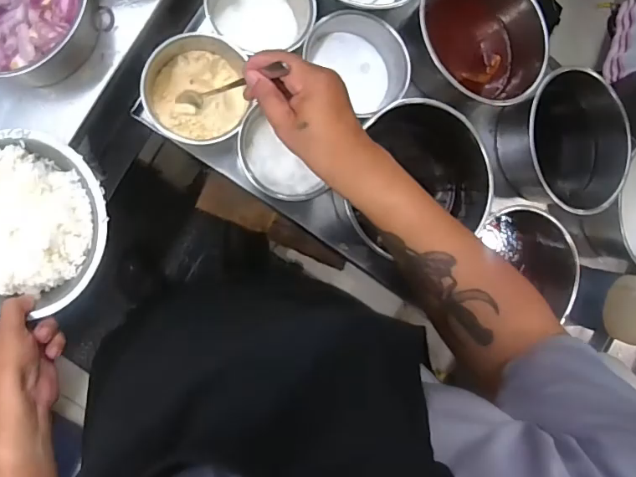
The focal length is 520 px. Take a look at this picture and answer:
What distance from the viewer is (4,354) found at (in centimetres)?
35.9

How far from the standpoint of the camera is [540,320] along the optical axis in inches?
16.38

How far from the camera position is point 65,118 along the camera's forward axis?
0.504 m

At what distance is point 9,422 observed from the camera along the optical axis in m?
0.356

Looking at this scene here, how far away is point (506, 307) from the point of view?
415 mm

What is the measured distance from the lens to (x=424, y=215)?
0.419m

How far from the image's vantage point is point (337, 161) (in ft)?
1.359

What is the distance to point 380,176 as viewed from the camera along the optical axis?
41.7cm

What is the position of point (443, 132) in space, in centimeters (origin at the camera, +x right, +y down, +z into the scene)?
(16.8, -13.1, 65.0)

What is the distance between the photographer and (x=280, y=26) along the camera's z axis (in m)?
0.610

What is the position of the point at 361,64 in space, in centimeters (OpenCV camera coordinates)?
(6.2, -21.1, 61.9)
